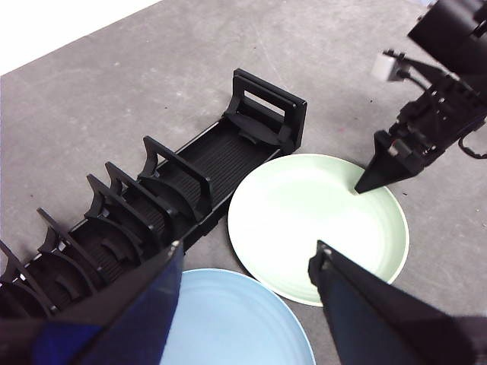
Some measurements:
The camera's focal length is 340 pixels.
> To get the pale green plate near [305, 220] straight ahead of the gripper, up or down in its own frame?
down
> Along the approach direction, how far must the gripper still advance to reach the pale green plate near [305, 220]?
26.1 cm
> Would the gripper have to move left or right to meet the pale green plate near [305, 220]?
right
